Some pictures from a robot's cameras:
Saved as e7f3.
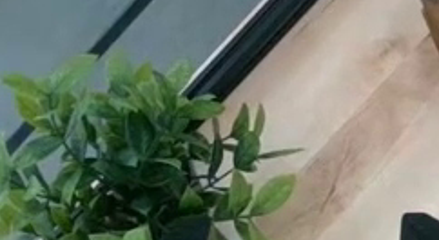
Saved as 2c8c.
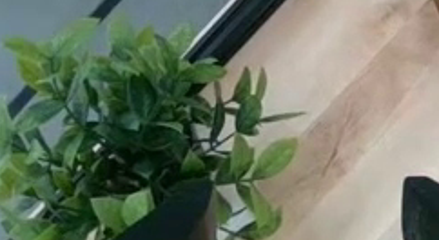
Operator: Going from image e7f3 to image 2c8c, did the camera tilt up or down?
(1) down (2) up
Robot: 1
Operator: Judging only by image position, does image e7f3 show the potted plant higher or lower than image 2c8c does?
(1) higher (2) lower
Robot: 2
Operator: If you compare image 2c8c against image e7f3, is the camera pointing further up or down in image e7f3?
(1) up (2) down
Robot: 1
